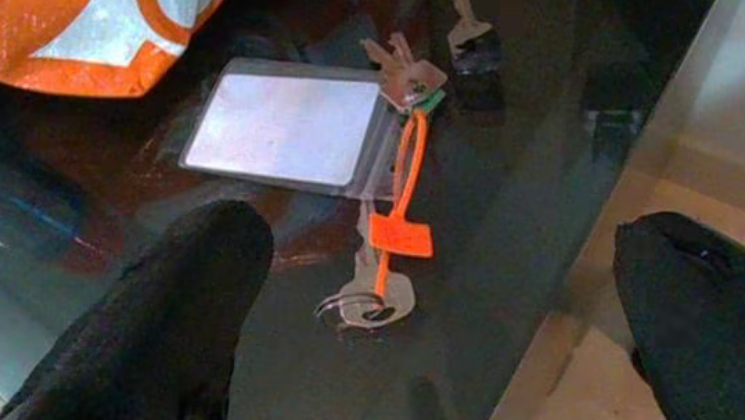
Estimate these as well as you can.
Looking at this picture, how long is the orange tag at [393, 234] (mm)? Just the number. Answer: 23
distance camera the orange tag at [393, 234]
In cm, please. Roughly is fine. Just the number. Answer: 21
